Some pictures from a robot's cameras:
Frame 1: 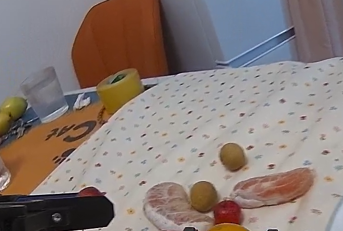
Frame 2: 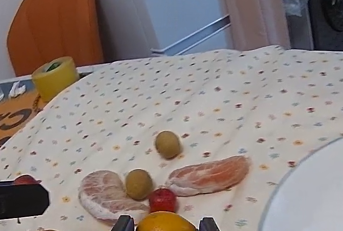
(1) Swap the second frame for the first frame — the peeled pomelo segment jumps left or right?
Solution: right
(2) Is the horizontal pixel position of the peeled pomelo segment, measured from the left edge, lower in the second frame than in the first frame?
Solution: yes
